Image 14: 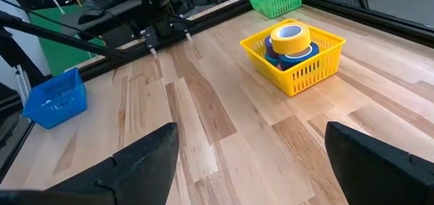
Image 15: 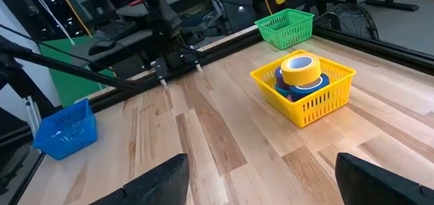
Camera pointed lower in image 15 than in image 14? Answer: no
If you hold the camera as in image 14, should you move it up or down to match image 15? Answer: up
